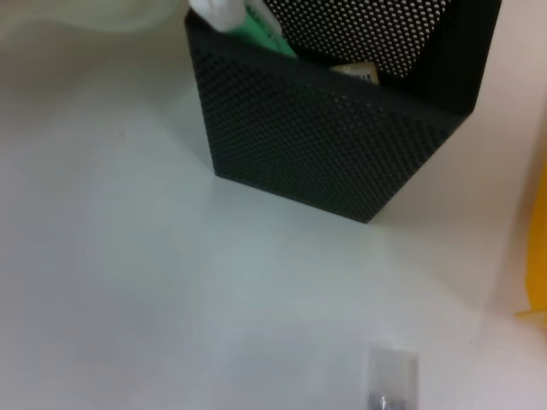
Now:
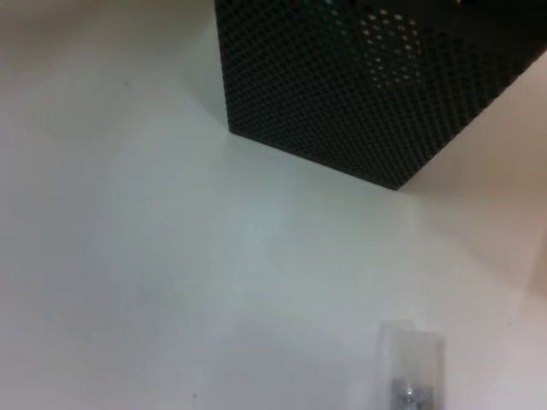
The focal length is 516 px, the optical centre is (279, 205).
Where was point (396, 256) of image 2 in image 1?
[367, 283]
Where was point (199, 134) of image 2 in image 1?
[188, 177]
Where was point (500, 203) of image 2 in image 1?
[460, 233]
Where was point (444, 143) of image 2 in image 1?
[398, 187]
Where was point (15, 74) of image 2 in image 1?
[22, 128]
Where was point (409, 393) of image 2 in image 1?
[384, 405]
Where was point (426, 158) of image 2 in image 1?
[386, 198]
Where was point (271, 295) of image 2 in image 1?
[255, 322]
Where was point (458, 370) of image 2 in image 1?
[425, 386]
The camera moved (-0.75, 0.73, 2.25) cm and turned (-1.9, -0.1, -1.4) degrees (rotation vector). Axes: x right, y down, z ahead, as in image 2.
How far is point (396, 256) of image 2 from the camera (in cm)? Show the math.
Same point in image 1: (367, 283)
Lens distortion: small
Without the rotation = (367, 283) rotated by (1.9, 0.1, 1.4) degrees = (366, 268)
Disparity in x = 366 − 396 = -30 px
Pixels from centre = 366 − 279 = 87 px
Depth = (focal length × move right − pixels from centre × move ahead) / disparity = (516 × (-0.75) − 87 × 2.25) / (-30) = (-387 − 195.75) / (-30) = -582.75 / (-30) = 19.4 cm
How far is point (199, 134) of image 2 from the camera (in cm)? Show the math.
Same point in image 1: (188, 177)
Lens distortion: small
Without the rotation = (188, 177) rotated by (1.9, 0.1, 1.4) degrees = (190, 158)
Disparity in y = 158 − 134 = 24 px
Pixels from centre = 158 − 205 = -47 px
Depth = (focal length × move down − pixels from centre × move ahead) / disparity = (516 × 0.73 − (-47) × 2.25) / 24 = (376.68 − (-105.75)) / 24 = 482.43 / 24 = 20.1 cm
